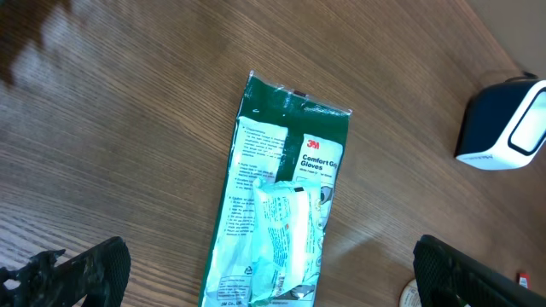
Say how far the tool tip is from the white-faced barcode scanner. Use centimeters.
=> 40.3
